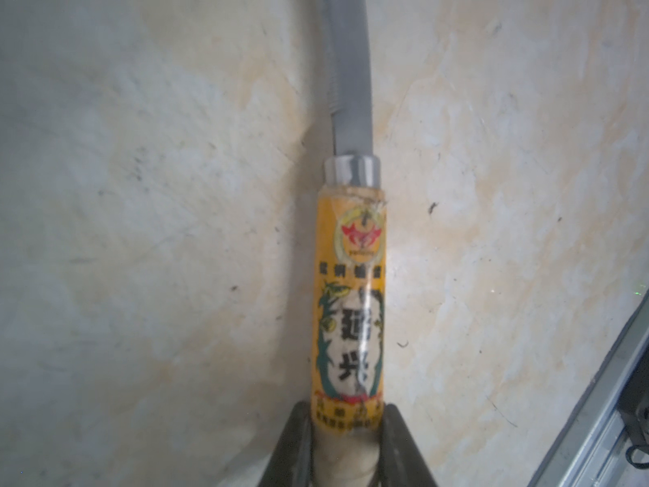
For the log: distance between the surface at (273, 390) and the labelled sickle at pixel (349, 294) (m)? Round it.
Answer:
~0.04 m.
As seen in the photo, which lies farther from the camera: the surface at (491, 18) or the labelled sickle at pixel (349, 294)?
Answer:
The surface at (491, 18).
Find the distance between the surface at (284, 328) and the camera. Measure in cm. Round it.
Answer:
~9 cm.
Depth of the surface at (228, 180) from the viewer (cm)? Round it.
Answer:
~8 cm.
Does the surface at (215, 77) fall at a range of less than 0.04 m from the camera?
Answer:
No.
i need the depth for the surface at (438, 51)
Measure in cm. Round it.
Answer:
~10 cm.
